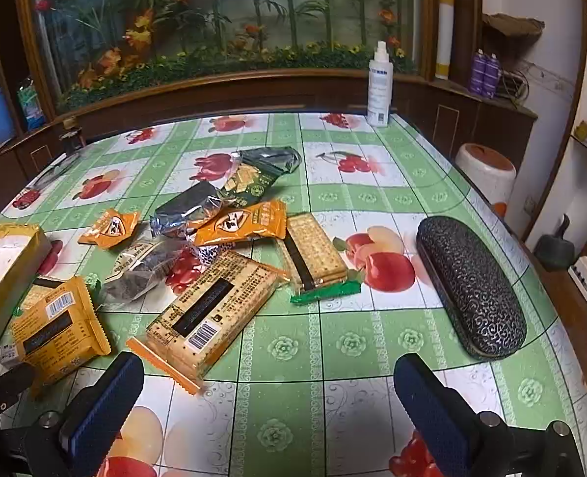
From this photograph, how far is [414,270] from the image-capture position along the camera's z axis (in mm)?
271

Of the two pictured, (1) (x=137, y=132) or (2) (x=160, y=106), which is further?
(2) (x=160, y=106)

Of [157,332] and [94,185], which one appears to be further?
[94,185]

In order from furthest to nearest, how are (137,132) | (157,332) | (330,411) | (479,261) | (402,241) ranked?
(137,132) > (402,241) > (479,261) > (157,332) > (330,411)

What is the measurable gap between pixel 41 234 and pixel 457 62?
1666 millimetres

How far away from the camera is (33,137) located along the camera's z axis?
1011 millimetres

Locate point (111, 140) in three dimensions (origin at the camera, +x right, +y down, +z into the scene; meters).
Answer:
(-0.412, -0.240, 0.583)

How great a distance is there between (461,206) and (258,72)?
1061 millimetres

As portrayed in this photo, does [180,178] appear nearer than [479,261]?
No

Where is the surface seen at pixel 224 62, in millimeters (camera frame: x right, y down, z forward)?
(-273, -761, 1110)

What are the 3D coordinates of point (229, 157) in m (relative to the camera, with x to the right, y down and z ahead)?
(-0.097, -0.128, 0.452)

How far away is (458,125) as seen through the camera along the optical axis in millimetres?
1154

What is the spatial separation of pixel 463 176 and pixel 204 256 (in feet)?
1.05

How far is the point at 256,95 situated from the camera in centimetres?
116.2

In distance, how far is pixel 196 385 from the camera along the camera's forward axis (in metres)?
0.17

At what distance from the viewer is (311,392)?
185 millimetres

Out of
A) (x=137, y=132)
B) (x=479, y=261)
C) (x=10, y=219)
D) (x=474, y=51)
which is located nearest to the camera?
(x=479, y=261)

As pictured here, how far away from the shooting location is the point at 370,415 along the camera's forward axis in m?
0.17

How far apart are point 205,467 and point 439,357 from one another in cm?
18.5

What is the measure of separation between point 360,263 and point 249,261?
0.337 feet

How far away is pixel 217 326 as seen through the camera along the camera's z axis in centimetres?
20.3

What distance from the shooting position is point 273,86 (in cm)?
114.4

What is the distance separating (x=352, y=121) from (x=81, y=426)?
0.62 meters
